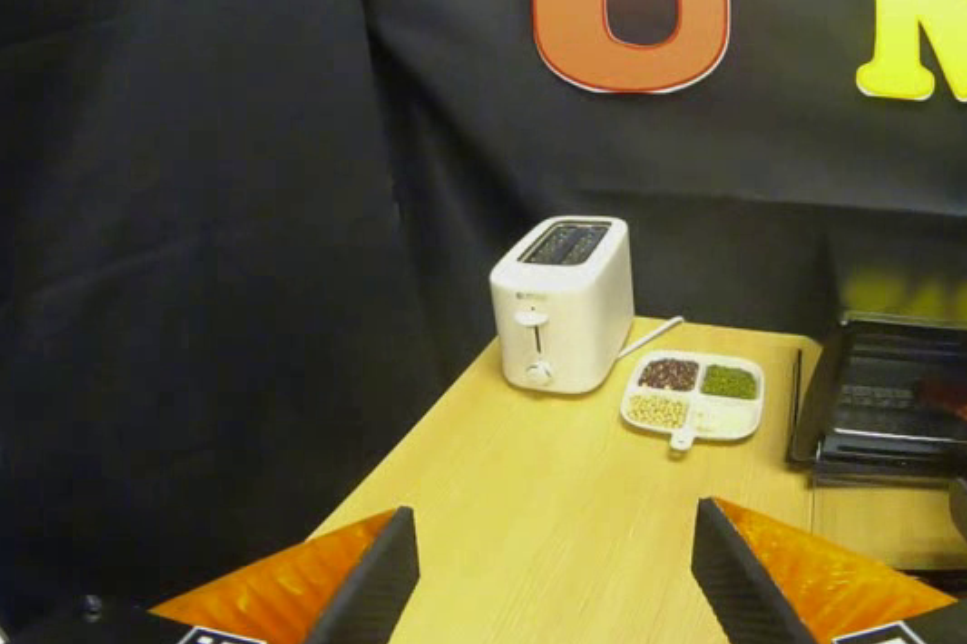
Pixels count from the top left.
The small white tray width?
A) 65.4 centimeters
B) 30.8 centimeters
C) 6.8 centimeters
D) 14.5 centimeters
D
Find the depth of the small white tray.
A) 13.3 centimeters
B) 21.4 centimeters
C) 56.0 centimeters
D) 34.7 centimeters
C
